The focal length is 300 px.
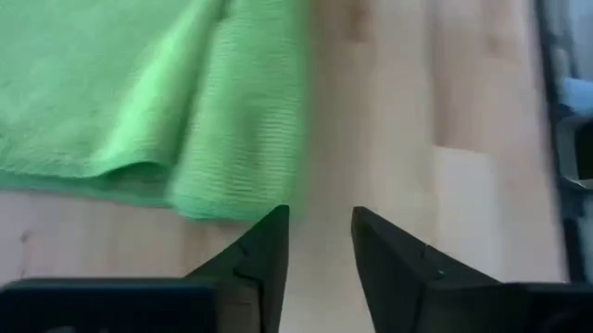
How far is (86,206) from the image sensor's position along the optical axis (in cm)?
12.1

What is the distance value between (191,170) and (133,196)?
2.9 centimetres

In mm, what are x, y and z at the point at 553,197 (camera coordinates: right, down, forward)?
(163, 18, 190)

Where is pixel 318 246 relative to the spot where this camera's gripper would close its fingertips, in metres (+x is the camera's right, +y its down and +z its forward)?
(-0.001, 0.018, 0.033)

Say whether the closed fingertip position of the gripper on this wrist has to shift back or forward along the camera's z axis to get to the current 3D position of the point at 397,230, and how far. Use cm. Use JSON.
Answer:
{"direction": "back", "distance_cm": 2.5}

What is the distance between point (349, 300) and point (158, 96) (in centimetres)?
12.6

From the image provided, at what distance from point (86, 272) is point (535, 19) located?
312 millimetres

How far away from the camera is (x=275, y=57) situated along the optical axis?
14.4 cm

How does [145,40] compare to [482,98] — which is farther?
[482,98]

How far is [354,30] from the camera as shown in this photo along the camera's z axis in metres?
0.172

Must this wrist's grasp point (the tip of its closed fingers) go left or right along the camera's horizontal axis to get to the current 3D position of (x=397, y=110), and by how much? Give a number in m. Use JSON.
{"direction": "right", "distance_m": 0.045}

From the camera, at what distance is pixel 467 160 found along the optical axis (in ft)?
0.575

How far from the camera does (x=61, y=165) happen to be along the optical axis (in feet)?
0.389

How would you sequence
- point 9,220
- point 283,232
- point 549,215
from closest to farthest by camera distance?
point 283,232, point 9,220, point 549,215

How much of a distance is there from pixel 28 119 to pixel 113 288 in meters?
0.128

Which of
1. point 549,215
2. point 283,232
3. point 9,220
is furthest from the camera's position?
point 549,215

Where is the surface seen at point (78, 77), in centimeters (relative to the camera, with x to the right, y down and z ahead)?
(-9.6, -4.0, 13.0)

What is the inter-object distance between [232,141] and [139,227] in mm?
53

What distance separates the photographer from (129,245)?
0.123 m

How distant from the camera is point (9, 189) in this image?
11.5cm

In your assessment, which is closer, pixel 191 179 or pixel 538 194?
pixel 191 179

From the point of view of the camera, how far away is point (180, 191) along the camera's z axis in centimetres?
11.9

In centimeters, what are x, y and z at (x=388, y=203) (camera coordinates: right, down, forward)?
(4.7, 1.8, 15.6)

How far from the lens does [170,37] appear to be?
140 mm

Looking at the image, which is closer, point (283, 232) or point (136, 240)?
point (283, 232)

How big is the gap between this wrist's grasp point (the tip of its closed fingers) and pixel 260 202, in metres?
0.031

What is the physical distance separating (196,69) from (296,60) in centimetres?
4.8
